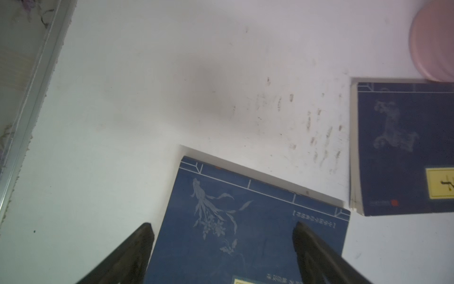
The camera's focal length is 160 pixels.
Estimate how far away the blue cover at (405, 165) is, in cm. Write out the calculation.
True size ≈ 13.0 cm
Edges: (405, 83), (405, 213)
Size in the image = 213 - 83 = 130 px
Depth = focal length × true size / size in the image = 160 × 13.0 / 130 = 16.0 cm
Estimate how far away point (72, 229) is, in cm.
15.4
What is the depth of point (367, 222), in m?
0.18
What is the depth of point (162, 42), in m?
0.16
